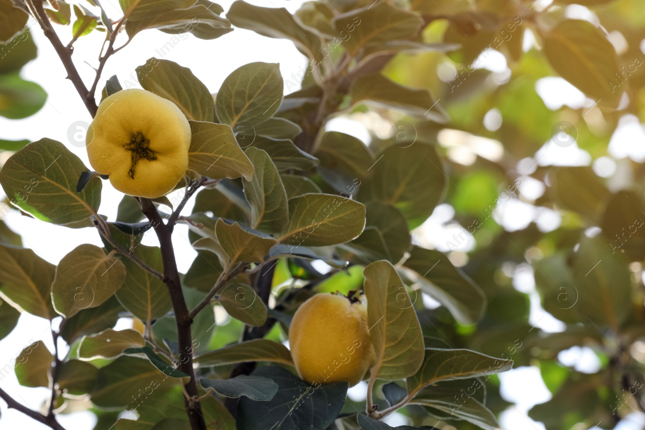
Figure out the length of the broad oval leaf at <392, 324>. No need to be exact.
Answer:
About 4 in.
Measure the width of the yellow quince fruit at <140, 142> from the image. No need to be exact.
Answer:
About 3 in.
